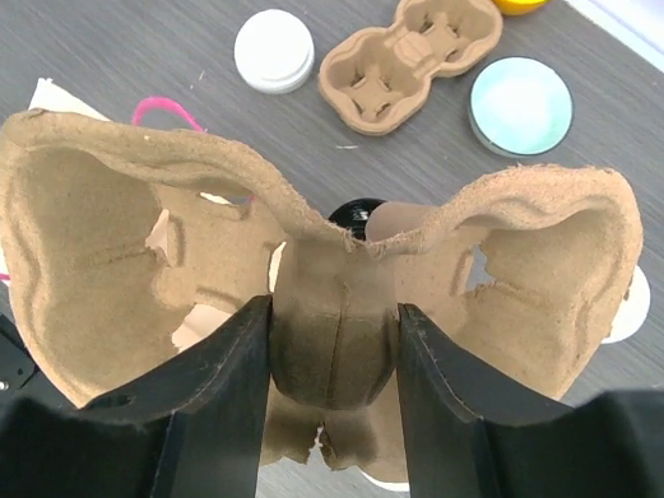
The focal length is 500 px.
What's the distance from my viewpoint to pixel x=393, y=335 in metres? Number only. 0.130
Find the distance between pixel x=386, y=228 and the camera. [metres] Number only. 0.143
Depth estimate for pixel x=431, y=400, please. [metres] Number only. 0.082
Taking 0.08 m as the threshold, is pixel x=541, y=371 beyond it from the camera? Write 1 for yes and 0 for no. 1
